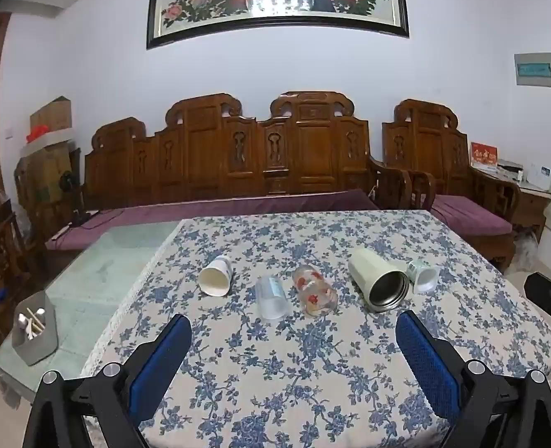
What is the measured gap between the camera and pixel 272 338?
1.344 ft

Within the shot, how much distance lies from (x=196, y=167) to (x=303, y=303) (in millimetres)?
1337

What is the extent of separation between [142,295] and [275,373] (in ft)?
1.222

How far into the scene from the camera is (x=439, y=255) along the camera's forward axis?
0.605 m

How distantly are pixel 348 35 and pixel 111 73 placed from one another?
5.628ft

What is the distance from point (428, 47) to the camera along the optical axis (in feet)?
4.075

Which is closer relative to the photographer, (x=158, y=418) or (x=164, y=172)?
(x=158, y=418)

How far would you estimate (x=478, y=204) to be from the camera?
1.323 meters

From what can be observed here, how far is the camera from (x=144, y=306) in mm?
488

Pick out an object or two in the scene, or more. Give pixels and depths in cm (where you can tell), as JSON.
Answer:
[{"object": "floral tablecloth", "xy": [294, 376], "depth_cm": 33.1}, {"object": "white paper cup", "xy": [215, 276], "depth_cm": 51.4}, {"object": "carved wooden sofa", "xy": [260, 160], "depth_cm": 154.2}, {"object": "small white-green cup", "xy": [423, 276], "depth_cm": 46.9}, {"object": "clear plastic cup", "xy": [273, 296]}]

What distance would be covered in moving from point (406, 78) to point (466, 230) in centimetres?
108.7

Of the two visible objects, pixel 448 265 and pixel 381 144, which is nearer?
pixel 448 265

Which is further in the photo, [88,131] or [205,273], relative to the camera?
[88,131]

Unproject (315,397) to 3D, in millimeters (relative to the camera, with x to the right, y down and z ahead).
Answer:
(53, 242, 294)

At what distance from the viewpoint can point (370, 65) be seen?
135.1cm

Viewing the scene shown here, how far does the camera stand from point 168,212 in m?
1.406

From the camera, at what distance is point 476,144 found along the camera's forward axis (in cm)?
139.9

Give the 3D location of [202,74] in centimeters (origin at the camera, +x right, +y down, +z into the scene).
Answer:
(-48.9, -98.9, 142.3)
